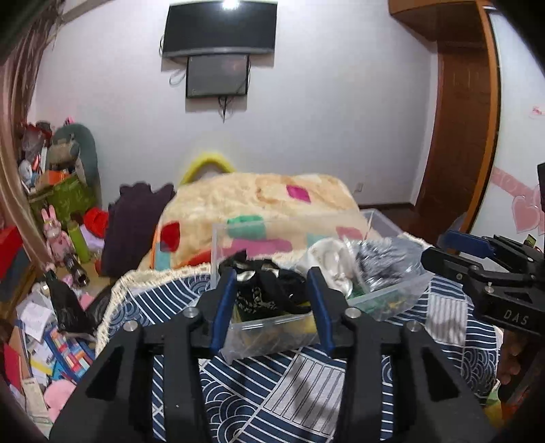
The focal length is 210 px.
Which lies at a shorter distance from the camera: the spot at <203, 303> or the spot at <264, 138>?
Answer:
spot at <203, 303>
How far is the spot at <216, 140> from where the picture was taken? Report lengths in m. Just the number.
Answer:
1.32
Need depth of the spot at <388, 202> from the camera. Report lengths in m. Just the number.
Answer:
1.99
What's the camera's distance to the spot at <204, 242>? Report lengths in m. Just the number.
Answer:
0.51
Under 0.7 metres from the camera, the spot at <422, 81>?
Answer:
nope
